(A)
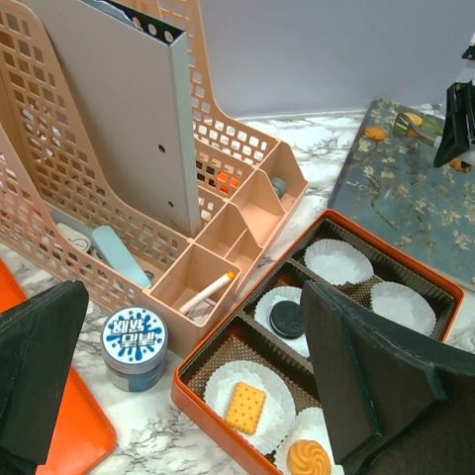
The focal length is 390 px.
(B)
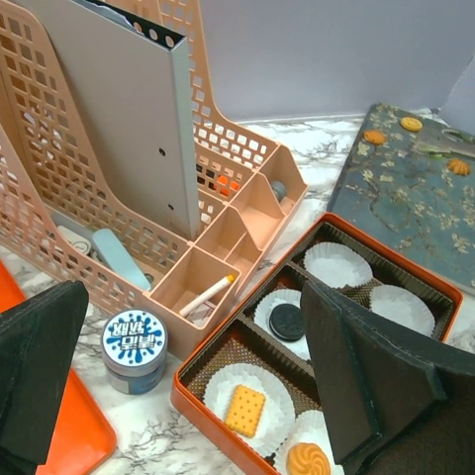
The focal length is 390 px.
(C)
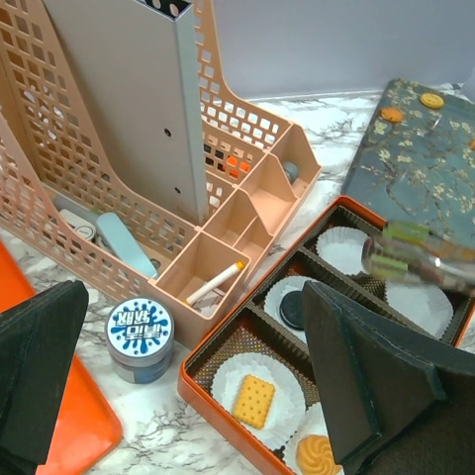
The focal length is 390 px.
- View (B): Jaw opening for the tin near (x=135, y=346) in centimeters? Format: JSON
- {"answer_cm": 6.0}
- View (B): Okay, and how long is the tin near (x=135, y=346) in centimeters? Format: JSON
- {"answer_cm": 8.6}
